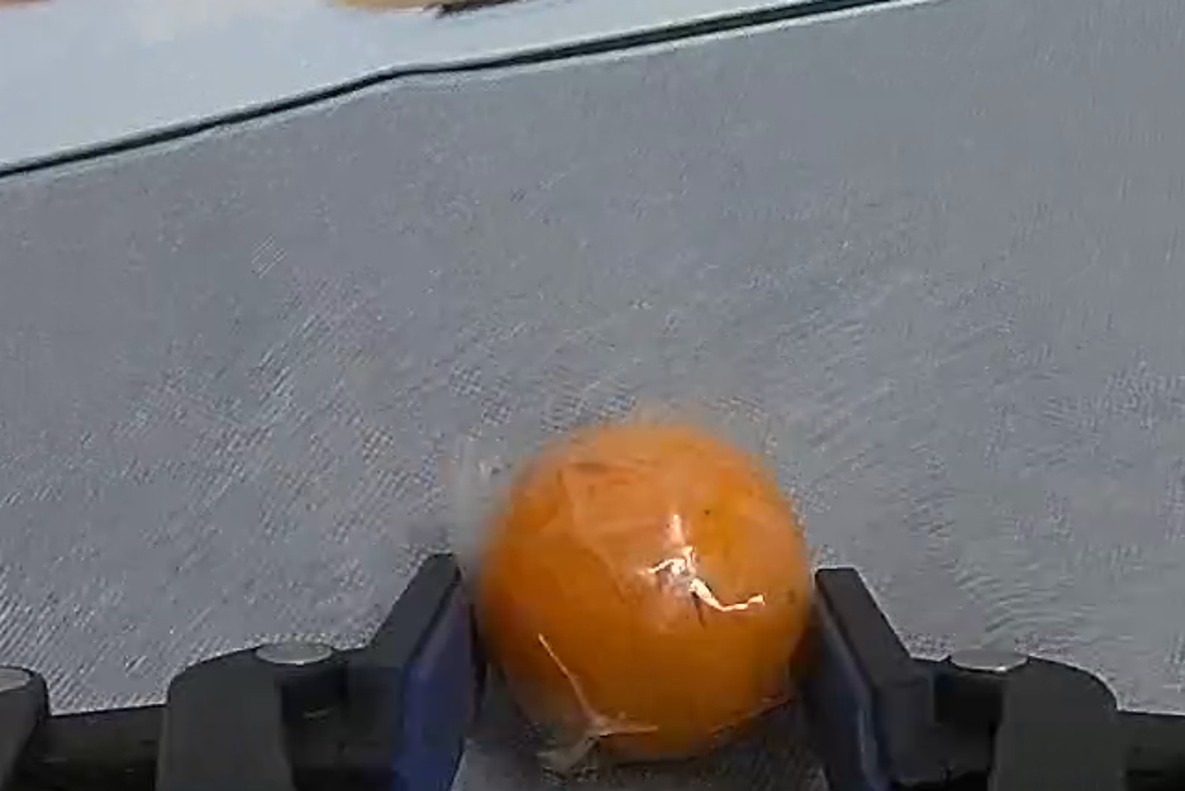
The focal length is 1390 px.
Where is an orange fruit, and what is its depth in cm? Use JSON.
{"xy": [643, 595], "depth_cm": 12.5}
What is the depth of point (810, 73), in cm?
26.9
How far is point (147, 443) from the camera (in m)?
0.185
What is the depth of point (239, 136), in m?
0.249
